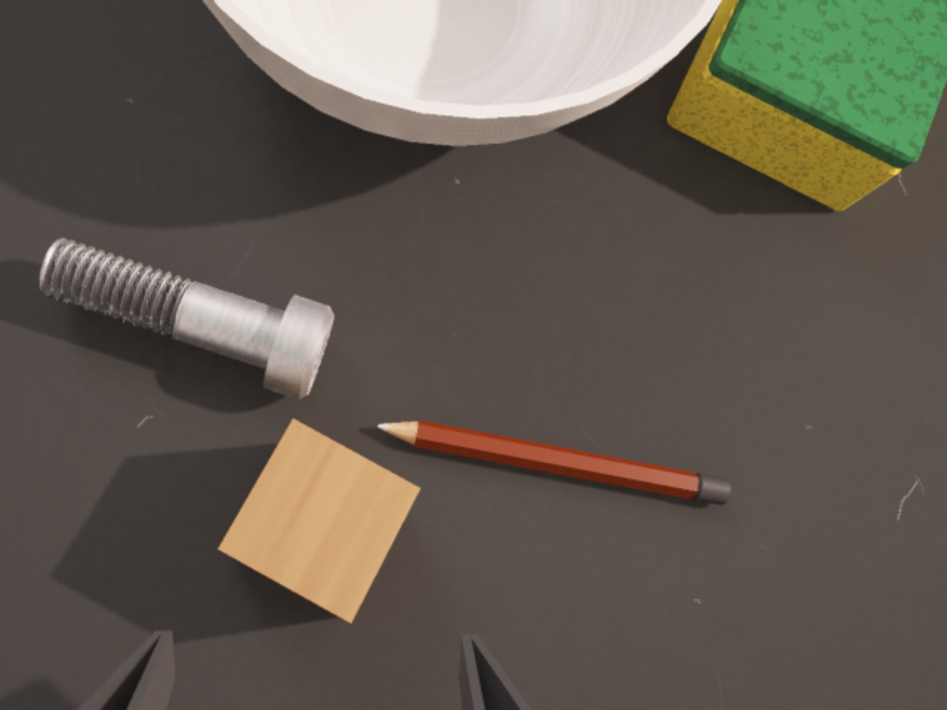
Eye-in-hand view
### Tell me the sideways distance I'd have to cover to line up with the bolt at pixel <194, 312>. In meters, please. Tell me briefly.
Best guess: 0.034 m left.

### Work out how far left or right the pencil at pixel <563, 460> is from the claw. In meters, please. Answer in a sentence.
It comes to 0.059 m right.

### In the wrist camera, up or down from the end effector centerline, how far is the block at pixel <320, 519> in meters? Answer in a sentence.
I'd say 0.005 m up.

### Alignment to the sponge at pixel <821, 88>, two components please: lateral and vertical. In meters, please. Answer in a sentence.
Jog 0.129 m right and 0.093 m up.

